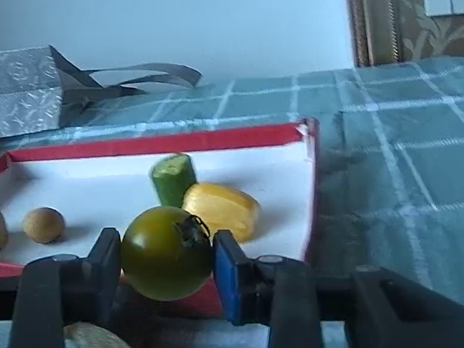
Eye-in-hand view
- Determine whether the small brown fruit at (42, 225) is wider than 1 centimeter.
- Yes
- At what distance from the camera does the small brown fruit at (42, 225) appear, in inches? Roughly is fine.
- 12 inches
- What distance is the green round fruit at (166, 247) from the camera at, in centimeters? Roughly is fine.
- 13 centimeters
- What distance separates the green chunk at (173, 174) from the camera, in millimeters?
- 324 millimeters
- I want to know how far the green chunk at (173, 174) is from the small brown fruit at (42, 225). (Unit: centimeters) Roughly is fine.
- 10 centimeters
